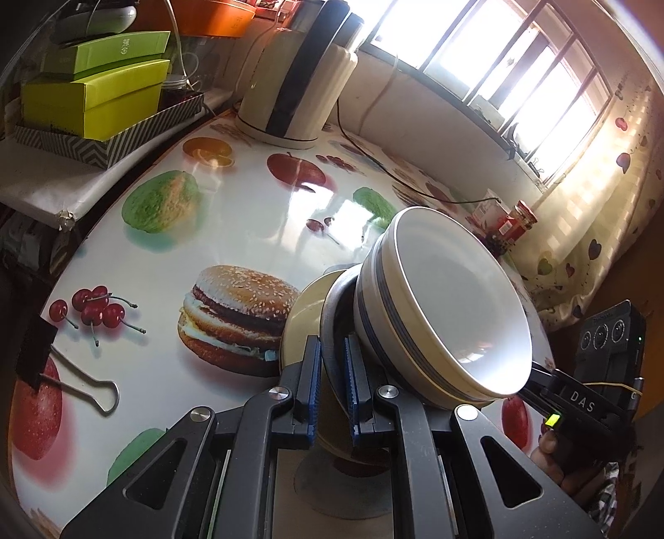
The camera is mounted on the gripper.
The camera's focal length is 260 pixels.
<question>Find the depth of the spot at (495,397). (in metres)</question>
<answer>0.078 m</answer>
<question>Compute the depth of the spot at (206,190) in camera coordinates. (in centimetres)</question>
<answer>22.1 cm</answer>
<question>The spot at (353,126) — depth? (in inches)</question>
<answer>20.7 in</answer>
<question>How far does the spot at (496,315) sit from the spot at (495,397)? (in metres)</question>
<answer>0.074 m</answer>
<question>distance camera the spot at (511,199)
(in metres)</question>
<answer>0.629 m</answer>
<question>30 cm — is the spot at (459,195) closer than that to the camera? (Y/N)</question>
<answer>N</answer>
